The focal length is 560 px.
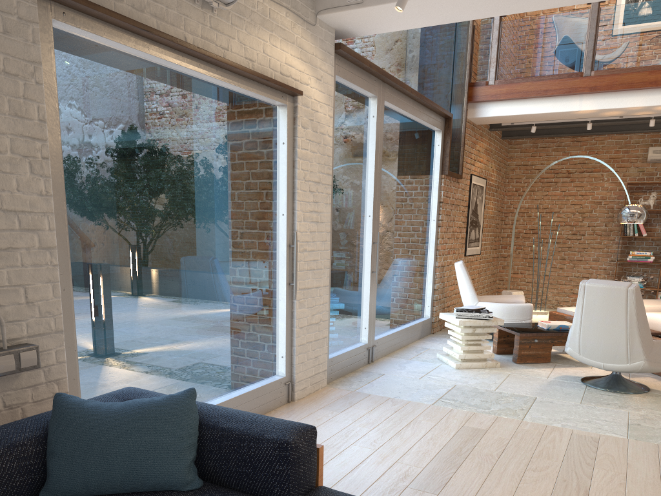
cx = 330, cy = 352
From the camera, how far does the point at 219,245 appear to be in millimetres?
3607

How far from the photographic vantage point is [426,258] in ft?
23.6

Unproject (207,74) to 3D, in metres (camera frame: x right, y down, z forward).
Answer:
(-0.71, -1.60, 3.23)

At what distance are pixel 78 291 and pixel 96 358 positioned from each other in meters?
0.36

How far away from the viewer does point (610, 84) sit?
265 inches

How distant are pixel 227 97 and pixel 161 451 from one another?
7.97 feet

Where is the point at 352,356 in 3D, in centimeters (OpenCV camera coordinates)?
(21, 4, 544)

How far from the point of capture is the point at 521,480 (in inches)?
126

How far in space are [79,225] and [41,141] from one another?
43 centimetres

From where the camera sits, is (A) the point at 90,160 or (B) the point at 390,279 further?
(B) the point at 390,279

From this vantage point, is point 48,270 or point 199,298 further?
point 199,298

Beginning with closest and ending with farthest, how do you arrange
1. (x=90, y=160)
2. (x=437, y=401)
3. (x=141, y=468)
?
(x=141, y=468), (x=90, y=160), (x=437, y=401)

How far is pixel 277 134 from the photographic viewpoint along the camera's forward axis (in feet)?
13.2

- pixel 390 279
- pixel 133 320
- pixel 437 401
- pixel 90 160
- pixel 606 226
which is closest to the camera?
pixel 90 160

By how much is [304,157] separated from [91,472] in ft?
9.74

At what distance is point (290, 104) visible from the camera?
400cm

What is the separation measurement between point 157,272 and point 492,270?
8167 mm

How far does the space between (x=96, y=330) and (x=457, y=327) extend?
3.80 m

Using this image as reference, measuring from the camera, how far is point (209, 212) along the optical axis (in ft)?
11.4

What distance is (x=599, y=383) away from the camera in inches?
203

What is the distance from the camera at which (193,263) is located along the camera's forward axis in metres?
3.42

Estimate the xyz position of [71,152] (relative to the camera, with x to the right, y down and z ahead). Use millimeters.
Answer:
(-1196, -929, 2604)

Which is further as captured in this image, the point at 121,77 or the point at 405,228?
the point at 405,228
